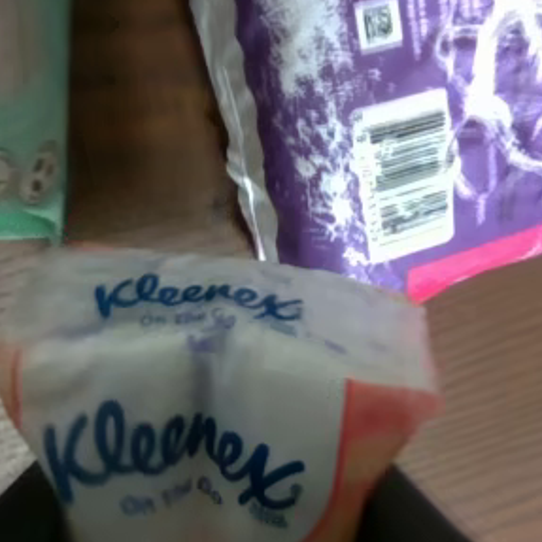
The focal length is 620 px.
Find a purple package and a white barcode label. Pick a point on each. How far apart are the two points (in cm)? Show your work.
Purple package: at (495, 48), depth ≈ 11.2 cm
White barcode label: at (403, 127), depth ≈ 11.6 cm
Difference across the image ≈ 2.1 cm
Depth difference = 11.6 - 11.2 = 0.4 cm
Straight-line distance = √(difference across the image² + depth difference²) = √(2.1² + 0.4²) = 2.1 cm
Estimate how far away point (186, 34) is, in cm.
15.9
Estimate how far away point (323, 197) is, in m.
0.122
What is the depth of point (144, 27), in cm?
15.6
